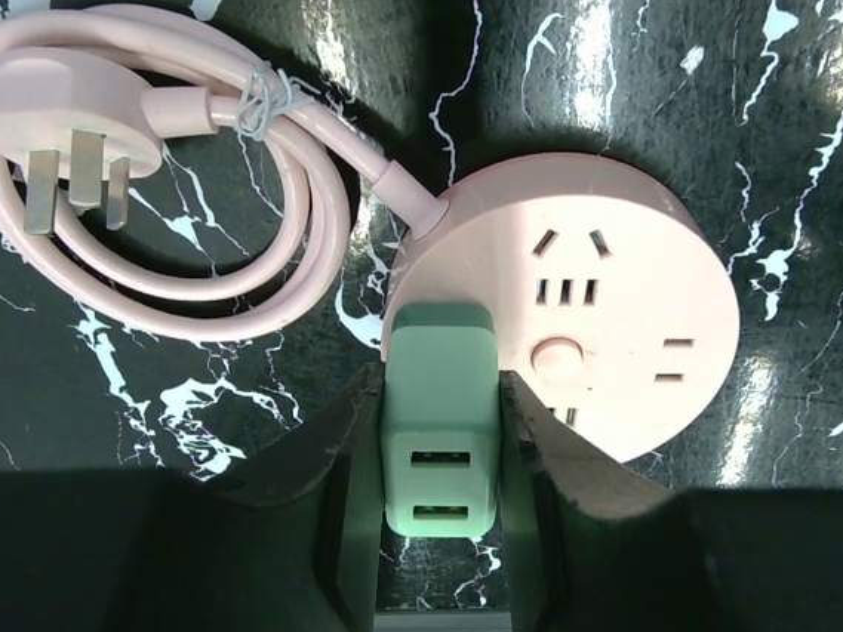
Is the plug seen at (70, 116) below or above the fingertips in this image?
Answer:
above
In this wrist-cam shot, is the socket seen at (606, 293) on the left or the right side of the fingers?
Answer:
right
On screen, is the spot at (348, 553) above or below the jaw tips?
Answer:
below
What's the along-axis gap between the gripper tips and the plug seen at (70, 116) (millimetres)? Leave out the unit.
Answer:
31
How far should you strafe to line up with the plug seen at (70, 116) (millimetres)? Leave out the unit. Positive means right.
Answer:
-82
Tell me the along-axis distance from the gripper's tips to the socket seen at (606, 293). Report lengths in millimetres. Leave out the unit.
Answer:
18
